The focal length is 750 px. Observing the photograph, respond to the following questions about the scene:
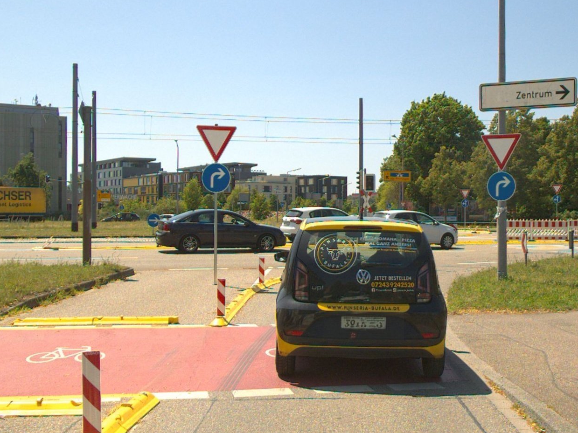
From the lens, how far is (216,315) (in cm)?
1124

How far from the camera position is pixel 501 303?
40.6 ft

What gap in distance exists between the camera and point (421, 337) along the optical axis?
20.9 ft

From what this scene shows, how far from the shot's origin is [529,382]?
257 inches

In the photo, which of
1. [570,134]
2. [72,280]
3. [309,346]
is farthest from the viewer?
[570,134]

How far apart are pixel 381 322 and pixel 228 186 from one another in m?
10.1

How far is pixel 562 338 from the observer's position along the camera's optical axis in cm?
905

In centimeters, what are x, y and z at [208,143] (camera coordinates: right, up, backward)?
(-169, 147, -1611)

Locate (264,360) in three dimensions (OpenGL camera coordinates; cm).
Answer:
(-25, -141, -776)

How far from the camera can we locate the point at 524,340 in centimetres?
913

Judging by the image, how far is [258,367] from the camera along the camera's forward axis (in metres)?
7.45

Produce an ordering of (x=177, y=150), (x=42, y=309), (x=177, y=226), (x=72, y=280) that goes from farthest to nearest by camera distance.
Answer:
1. (x=177, y=226)
2. (x=177, y=150)
3. (x=72, y=280)
4. (x=42, y=309)

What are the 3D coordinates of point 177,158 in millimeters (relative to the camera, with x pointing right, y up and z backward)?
(-2350, 1174, -16147)

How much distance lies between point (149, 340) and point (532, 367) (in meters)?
4.45

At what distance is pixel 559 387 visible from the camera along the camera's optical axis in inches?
247

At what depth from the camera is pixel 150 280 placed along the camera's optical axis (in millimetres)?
16744

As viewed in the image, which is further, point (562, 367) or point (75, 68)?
point (75, 68)

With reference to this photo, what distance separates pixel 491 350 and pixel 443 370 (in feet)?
6.81

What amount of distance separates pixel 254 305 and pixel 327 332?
617 cm

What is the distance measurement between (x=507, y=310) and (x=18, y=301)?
7655mm

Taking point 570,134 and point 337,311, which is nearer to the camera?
point 337,311

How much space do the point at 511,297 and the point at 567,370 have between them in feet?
18.5

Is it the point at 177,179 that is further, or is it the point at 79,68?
the point at 79,68
